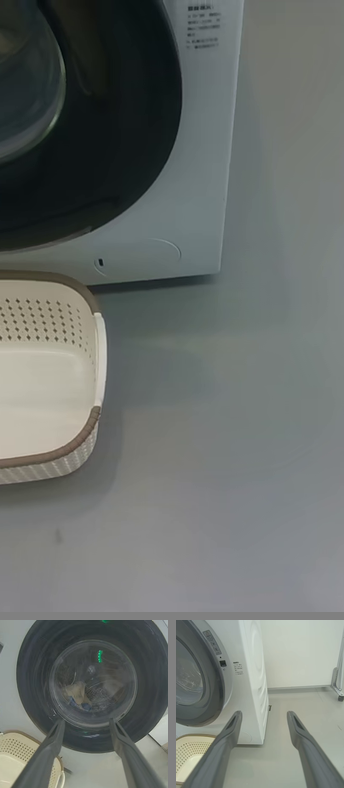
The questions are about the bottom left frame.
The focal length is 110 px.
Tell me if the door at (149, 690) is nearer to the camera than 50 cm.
Yes.
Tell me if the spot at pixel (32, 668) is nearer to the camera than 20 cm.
No.
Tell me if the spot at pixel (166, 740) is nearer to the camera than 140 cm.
No.
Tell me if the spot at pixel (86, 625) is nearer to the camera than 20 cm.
No.
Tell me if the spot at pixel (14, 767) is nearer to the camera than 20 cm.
No.
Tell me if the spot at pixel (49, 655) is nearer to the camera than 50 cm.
Yes.
